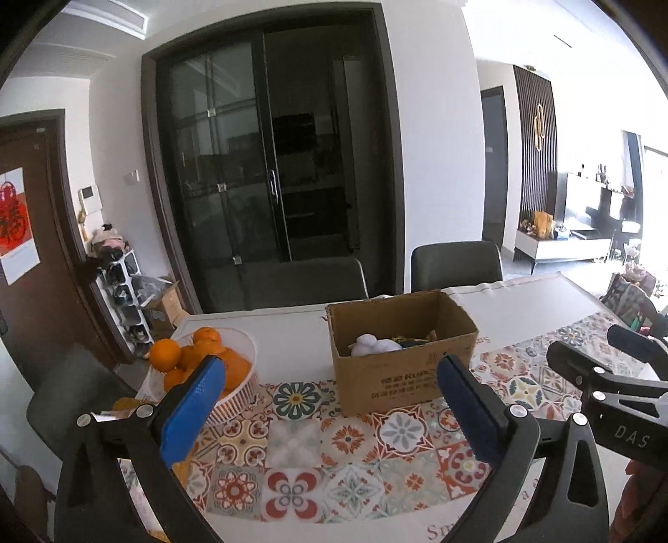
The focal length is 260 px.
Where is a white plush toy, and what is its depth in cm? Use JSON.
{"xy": [371, 345], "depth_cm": 43.0}
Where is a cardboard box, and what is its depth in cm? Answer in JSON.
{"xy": [400, 368], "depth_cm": 36.4}
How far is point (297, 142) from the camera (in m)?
1.809
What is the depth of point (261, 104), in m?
1.211
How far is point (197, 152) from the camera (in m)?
1.322
